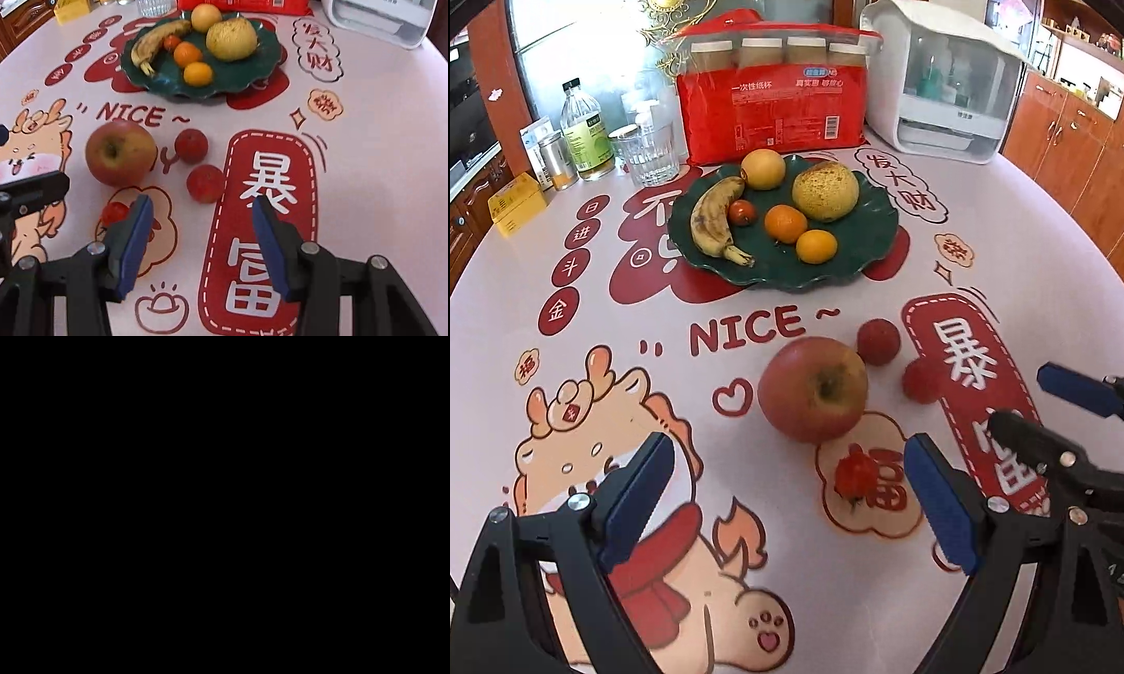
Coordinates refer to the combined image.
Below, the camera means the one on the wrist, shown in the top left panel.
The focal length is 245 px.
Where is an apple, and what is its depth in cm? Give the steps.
Position in the image: (120, 152)
Edges: (99, 182), (140, 125)
Apparent span = √((140 − 99)² + (182 − 125)²) = 70 px
True span ≈ 6.1 cm
Depth = focal length × true span / apparent span = 245 × 6.1 / 70 = 21.4 cm
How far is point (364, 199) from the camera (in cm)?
19.8
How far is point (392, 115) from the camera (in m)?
0.260
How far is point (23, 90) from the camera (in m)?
0.357
